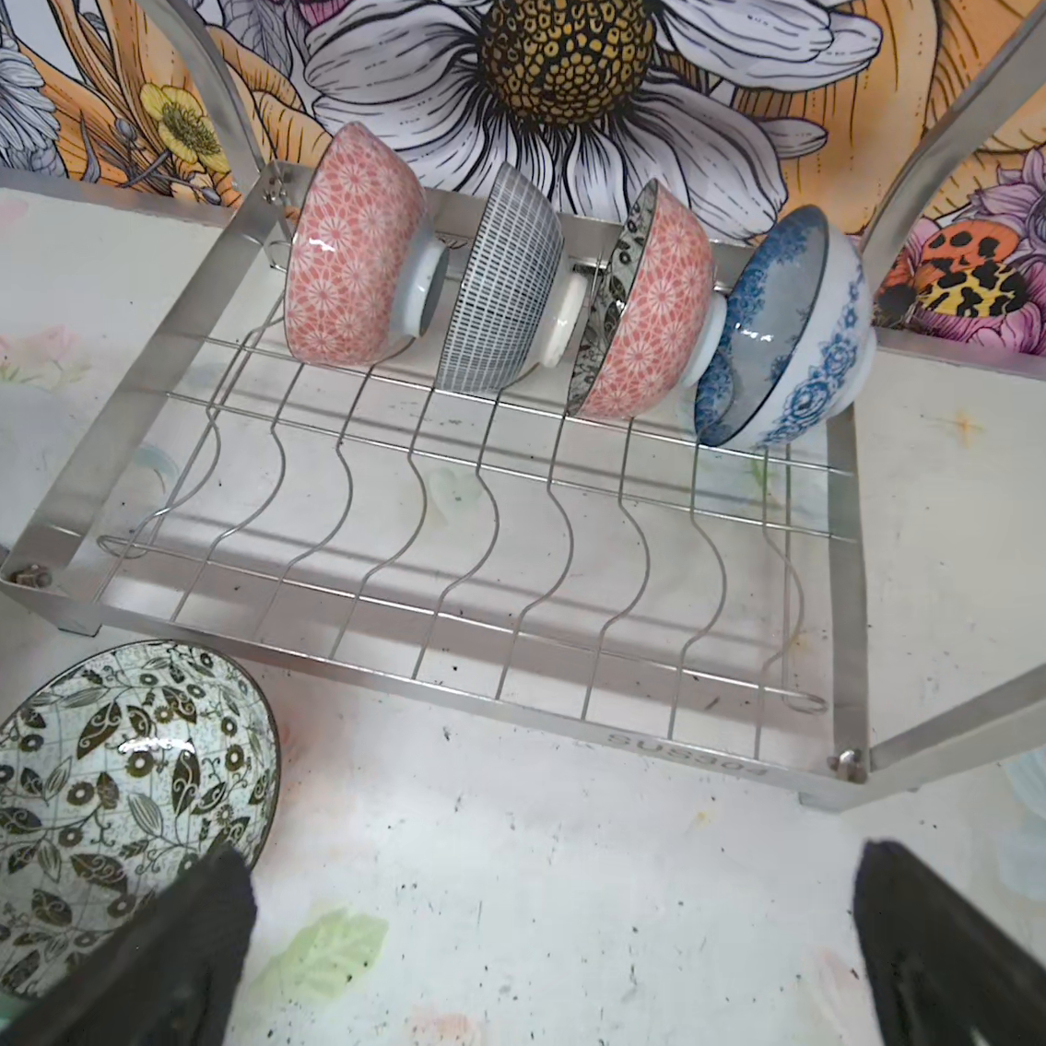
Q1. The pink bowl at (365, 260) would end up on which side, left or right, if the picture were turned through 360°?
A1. left

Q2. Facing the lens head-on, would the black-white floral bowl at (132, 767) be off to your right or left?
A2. right

